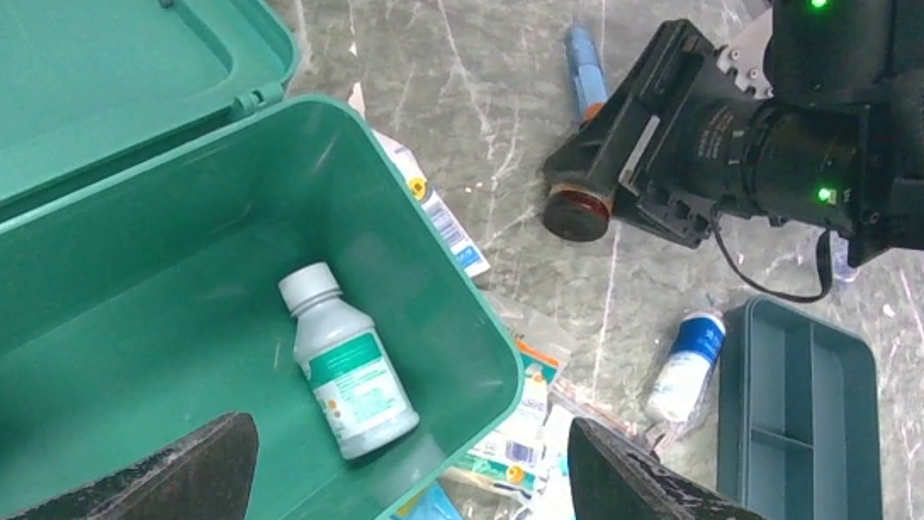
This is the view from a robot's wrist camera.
Operator: If someone blew on the open kit from the side facing the middle of the photo, which way would it drift in the image, right or left?
[1] right
[2] left
Robot: 2
Operator: Which half of the picture would contain the open kit, right or left, after a flip that keeps the top and bottom edges where they are?
[1] right
[2] left
Robot: 1
